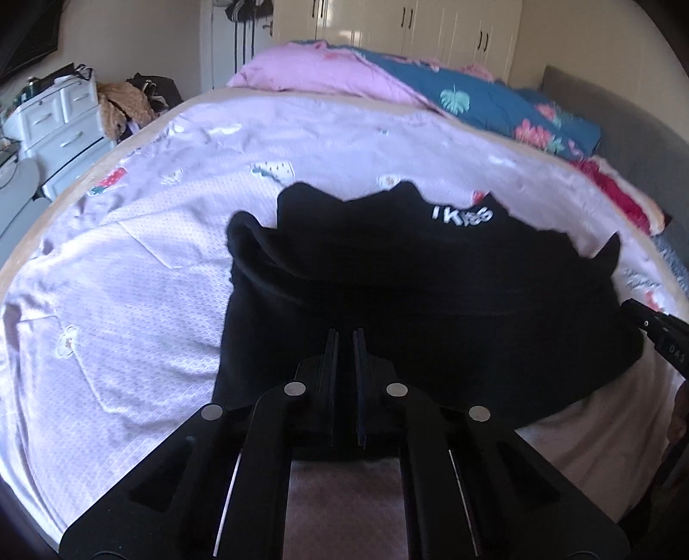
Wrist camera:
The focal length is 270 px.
I want to know how far the surface at x=465, y=114 is from the camera. Give it in centimeters. Format: JSON
Answer:
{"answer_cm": 78.7}
What is the distance between the camera and the surface at x=290, y=147 in centimeters? Format: JSON
Answer:
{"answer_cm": 38.0}
What is the distance between the camera and the surface at x=252, y=317 in centimeters? Format: JSON
Answer:
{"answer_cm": 15.1}
